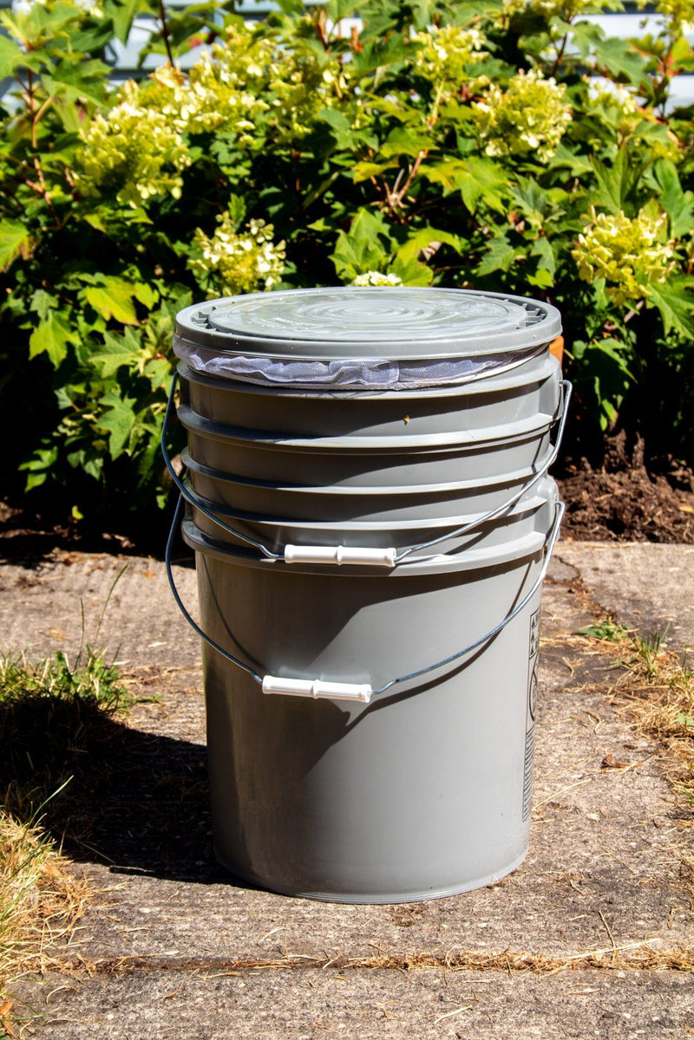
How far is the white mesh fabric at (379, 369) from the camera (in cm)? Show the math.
Edge pixels: (173, 346), (548, 355)
Real size ≈ 27.3 cm
Size in pixels = √((548 - 173)² + (355 - 346)²) = 375 px
Focal length ≈ 2230 px
Distance from the camera = focal length × real size / size in pixels = 2230 × 27.3 / 375 = 162.3 cm
